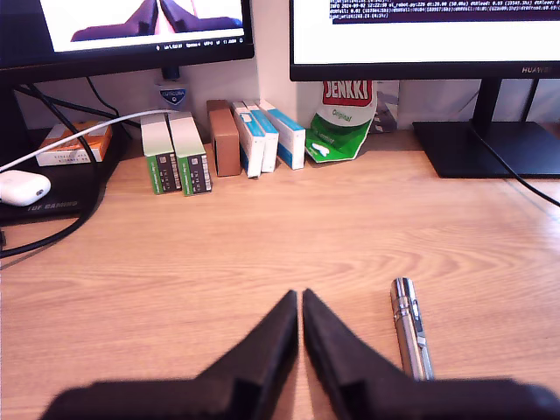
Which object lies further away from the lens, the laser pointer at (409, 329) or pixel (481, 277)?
Between the laser pointer at (409, 329) and pixel (481, 277), the object deeper in the scene is pixel (481, 277).
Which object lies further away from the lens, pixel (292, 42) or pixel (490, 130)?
Between pixel (292, 42) and pixel (490, 130), the object deeper in the scene is pixel (490, 130).
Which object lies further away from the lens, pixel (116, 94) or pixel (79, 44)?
Between pixel (116, 94) and pixel (79, 44), the object deeper in the scene is pixel (116, 94).
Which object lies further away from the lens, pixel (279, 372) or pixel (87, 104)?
Between pixel (279, 372) and pixel (87, 104), the object deeper in the scene is pixel (87, 104).
